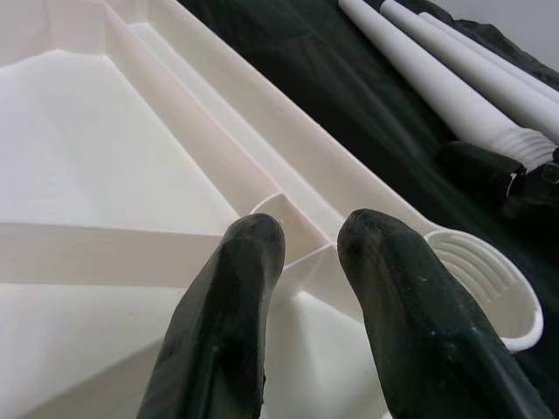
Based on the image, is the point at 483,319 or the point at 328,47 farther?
the point at 328,47

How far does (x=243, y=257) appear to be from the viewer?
0.071 metres

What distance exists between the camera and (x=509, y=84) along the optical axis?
364 millimetres

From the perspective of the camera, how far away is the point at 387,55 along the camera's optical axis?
1.212 feet

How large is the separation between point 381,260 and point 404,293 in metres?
0.010

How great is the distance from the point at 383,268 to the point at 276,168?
116 millimetres

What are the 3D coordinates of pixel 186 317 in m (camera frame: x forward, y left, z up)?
(0.062, 0.017, -0.019)

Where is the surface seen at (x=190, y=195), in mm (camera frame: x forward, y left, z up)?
(165, 42, 6)

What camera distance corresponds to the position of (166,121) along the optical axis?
0.630 feet

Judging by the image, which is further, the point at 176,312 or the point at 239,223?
the point at 239,223

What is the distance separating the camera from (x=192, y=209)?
0.159m

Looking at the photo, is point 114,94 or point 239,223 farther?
point 114,94

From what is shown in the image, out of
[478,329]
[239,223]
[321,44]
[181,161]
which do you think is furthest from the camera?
[321,44]

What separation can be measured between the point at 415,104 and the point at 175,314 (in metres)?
0.310

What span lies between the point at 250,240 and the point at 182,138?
12.4 centimetres

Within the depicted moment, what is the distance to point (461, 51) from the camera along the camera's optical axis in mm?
403

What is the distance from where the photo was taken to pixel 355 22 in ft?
1.365

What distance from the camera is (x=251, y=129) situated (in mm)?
198

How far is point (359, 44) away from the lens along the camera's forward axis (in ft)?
1.242

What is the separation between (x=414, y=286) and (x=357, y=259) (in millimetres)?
22

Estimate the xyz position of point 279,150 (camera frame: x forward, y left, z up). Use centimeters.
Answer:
(18.8, 0.2, 3.1)

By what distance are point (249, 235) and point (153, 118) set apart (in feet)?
0.466

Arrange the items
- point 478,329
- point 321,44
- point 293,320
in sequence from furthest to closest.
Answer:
point 321,44 → point 293,320 → point 478,329
